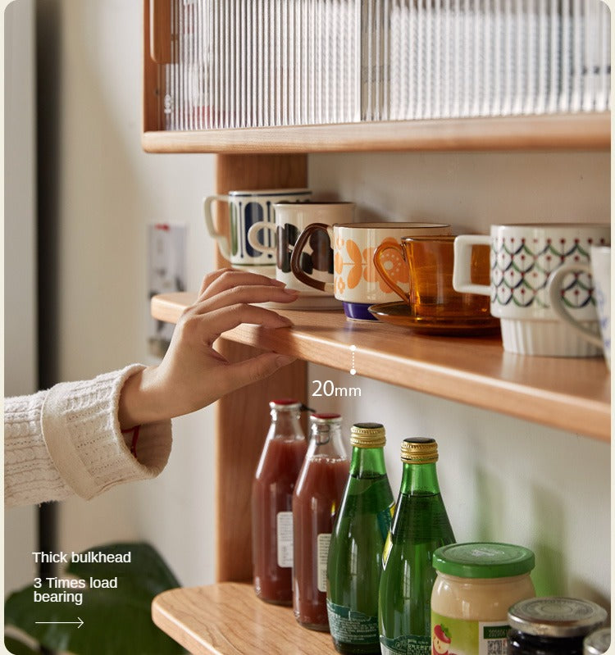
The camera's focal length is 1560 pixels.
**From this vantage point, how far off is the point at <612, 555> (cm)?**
129.4

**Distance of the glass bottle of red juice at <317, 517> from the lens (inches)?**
59.9

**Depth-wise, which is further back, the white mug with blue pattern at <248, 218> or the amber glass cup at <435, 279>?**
white mug with blue pattern

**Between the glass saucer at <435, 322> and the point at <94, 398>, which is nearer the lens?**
glass saucer at <435, 322>

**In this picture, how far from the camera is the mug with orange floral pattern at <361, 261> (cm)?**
137.0

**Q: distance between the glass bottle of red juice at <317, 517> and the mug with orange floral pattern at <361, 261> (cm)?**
28.9

